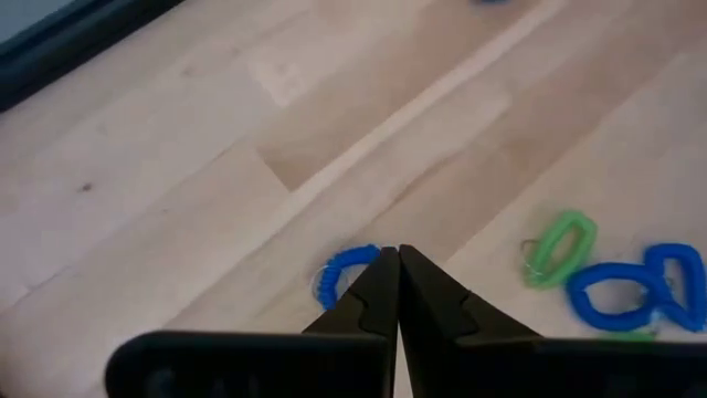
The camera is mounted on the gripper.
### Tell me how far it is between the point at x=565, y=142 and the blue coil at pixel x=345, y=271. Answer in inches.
7.1 inches

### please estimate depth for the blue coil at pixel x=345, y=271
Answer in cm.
22.1 centimeters

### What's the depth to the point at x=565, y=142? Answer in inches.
9.9 inches

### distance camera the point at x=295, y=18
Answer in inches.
9.8 inches

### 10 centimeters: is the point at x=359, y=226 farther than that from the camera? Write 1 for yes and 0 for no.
1

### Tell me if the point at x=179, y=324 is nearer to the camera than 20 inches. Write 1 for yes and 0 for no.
1

